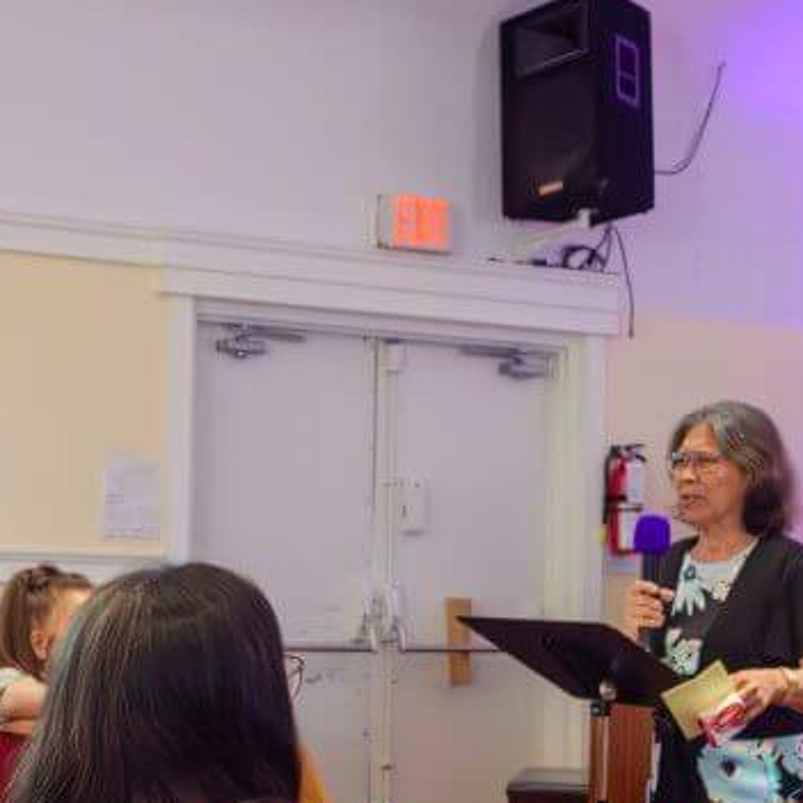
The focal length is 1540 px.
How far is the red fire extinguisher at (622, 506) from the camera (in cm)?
556.6
